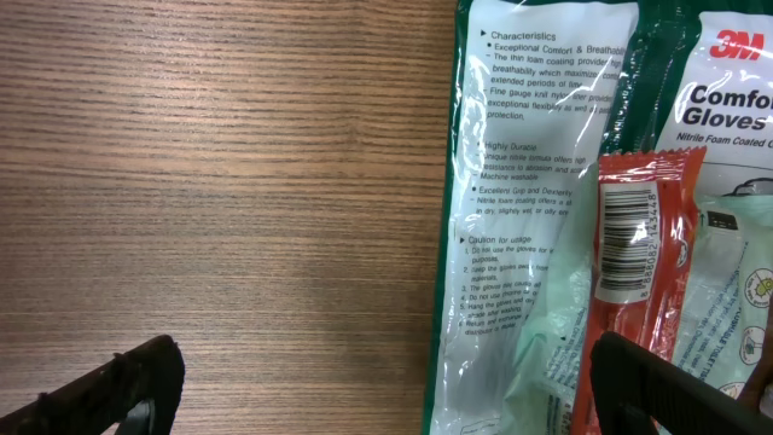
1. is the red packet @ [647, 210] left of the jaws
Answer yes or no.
No
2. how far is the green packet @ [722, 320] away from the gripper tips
Looks like 11.2 cm.
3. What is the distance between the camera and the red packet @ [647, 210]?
It's about 10.0 cm away.
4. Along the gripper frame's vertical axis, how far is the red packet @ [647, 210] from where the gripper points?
You need 3.0 cm up.
